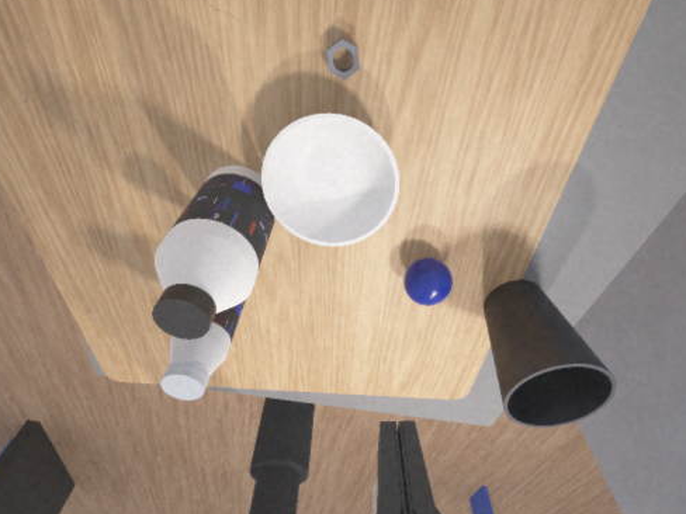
Question: From the camera, how far is the nut @ column 333, row 65?
(A) 184.9cm
(B) 24.1cm
(C) 47.6cm
(D) 93.8cm
Answer: (B)

Question: From the camera, how far is the ball @ column 428, row 281?
(A) 65.8cm
(B) 31.8cm
Answer: (B)

Question: From the camera, how far is the bottle @ column 200, row 356?
(A) 55.7cm
(B) 78.2cm
(C) 39.7cm
(D) 28.3cm
Answer: (D)

Question: From the camera, how far is the bowl @ column 331, row 180?
(A) 56.4cm
(B) 29.7cm
(C) 107.2cm
Answer: (B)

Question: From the camera, how far is the cup @ column 536, row 350?
(A) 29.0cm
(B) 17.9cm
Answer: (A)

Question: From the camera, how far is the bottle @ column 212, row 252?
(A) 12.7cm
(B) 21.8cm
Answer: (B)

